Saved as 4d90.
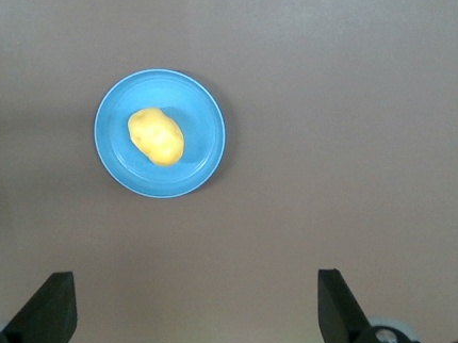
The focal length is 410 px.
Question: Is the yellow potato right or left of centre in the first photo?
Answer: left

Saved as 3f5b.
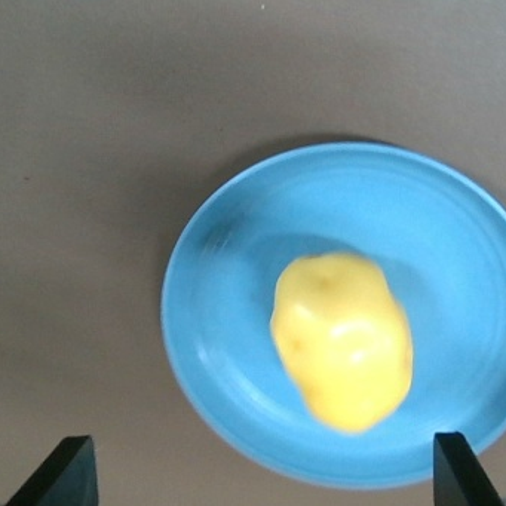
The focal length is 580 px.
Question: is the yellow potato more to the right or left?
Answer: right

